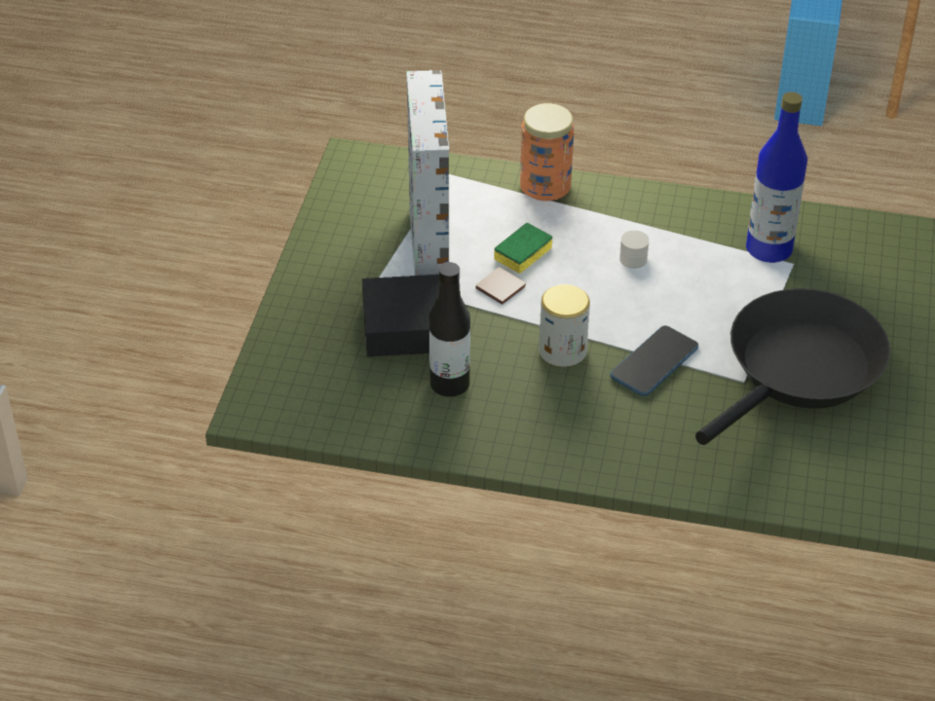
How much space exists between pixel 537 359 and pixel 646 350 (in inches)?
6.58

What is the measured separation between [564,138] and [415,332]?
0.447 metres

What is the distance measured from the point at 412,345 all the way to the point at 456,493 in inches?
38.78

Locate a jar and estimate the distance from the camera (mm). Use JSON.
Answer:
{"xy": [546, 152], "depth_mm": 3075}

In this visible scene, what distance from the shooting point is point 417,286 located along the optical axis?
292.7cm

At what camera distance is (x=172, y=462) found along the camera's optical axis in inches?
152.39

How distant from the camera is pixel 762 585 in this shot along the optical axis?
365.0 cm

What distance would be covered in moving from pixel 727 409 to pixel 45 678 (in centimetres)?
147.3

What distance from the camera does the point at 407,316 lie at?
2878 mm

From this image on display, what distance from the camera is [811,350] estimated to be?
2898 millimetres

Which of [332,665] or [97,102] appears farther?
[97,102]

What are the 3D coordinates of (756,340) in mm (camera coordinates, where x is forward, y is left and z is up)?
(2912, -445, 16)

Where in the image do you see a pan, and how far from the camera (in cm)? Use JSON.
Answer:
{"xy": [803, 352], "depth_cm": 289.3}

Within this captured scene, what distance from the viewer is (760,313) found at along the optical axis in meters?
2.925

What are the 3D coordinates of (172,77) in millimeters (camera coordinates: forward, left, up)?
(4814, 750, 696)

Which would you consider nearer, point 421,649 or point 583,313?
point 583,313

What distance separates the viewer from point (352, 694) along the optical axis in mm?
3465

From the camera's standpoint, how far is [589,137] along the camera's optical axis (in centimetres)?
464.4

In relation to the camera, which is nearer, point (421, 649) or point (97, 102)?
point (421, 649)
